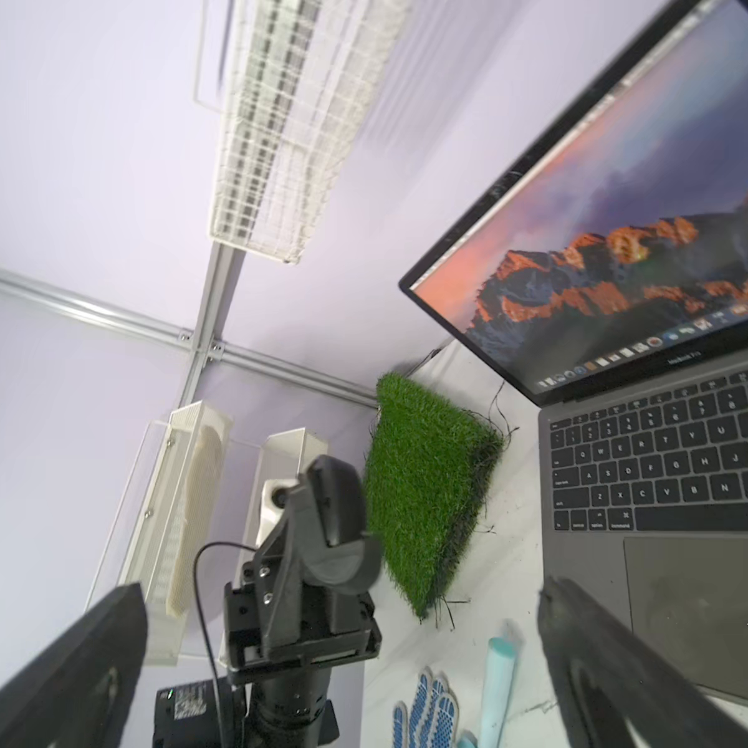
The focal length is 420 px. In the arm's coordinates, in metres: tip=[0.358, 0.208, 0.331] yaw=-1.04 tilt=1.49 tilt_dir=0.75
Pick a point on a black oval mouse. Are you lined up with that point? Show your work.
Black oval mouse: pixel (331, 499)
Spot straight below the gripper: right of the image
Gap right in the image ≈ -0.076 m
Gap up in the image ≈ 0.078 m
Image right, in the arm's axes = (cos(yaw), sin(yaw)) = (cos(-1.04), sin(-1.04)) = (0.506, -0.862)
Image up, in the arm's axes = (-sin(yaw), cos(yaw)) = (0.862, 0.506)
Move = gap right · image right + gap up · image up = -0.076 · (0.506, -0.862) + 0.078 · (0.862, 0.506) = (0.029, 0.105) m
New position = tip + move = (0.358, 0.208) + (0.029, 0.105) = (0.387, 0.313) m
Length of the move = √(0.029² + 0.105²) = 0.109 m
Lined up (within 0.02 m)? 0.109 ≥ 0.02, so no
